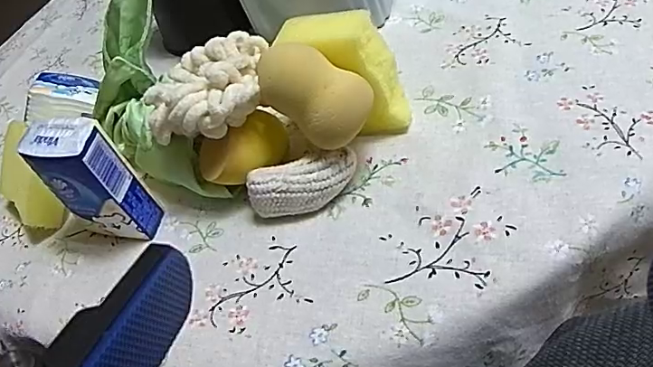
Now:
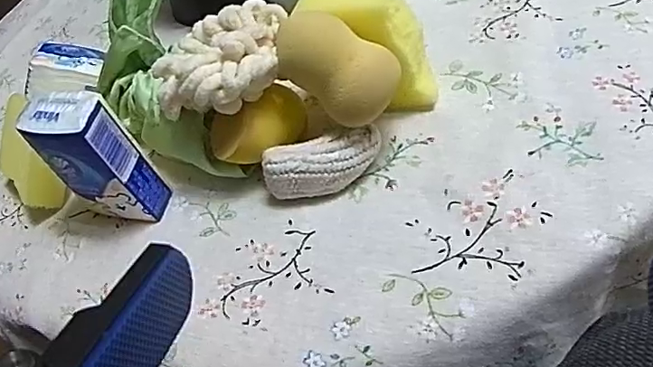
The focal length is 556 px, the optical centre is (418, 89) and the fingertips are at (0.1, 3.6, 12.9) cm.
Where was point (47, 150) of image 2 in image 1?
[47, 172]
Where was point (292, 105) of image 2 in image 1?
[274, 130]
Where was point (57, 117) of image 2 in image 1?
[56, 141]
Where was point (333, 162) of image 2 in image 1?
[311, 182]
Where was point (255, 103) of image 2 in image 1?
[239, 128]
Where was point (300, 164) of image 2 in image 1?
[282, 184]
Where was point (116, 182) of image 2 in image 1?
[111, 202]
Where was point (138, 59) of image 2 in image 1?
[131, 88]
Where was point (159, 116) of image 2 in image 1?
[151, 141]
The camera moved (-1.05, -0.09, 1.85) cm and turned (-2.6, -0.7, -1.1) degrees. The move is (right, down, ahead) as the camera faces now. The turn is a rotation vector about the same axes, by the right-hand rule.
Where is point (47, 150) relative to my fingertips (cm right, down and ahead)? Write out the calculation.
In image 1: (47, 172)
Lens distortion: too large to triangulate
Depth by eye ≈ 21.7 cm
Right of the camera ≈ -17.4 cm
Down from the camera ≈ 2.8 cm
Offset = (right, down, depth) - fingertips = (-17.4, 2.8, 21.7) - (0.1, 3.6, 12.9) = (-17.5, -0.8, 8.8) cm
Between the fingers? no
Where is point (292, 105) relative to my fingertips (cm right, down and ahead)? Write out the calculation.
In image 1: (274, 130)
Lens distortion: too large to triangulate
Depth by eye ≈ 25.9 cm
Right of the camera = (x - centre x) × depth / focal length = (292 - 418) × 25.9 / 556 = -5.9 cm
Down from the camera = (y - centre y) × depth / focal length = (105 - 89) × 25.9 / 556 = 0.7 cm
Offset = (right, down, depth) - fingertips = (-5.9, 0.7, 25.9) - (0.1, 3.6, 12.9) = (-6.0, -2.9, 13.0) cm
Between the fingers? no
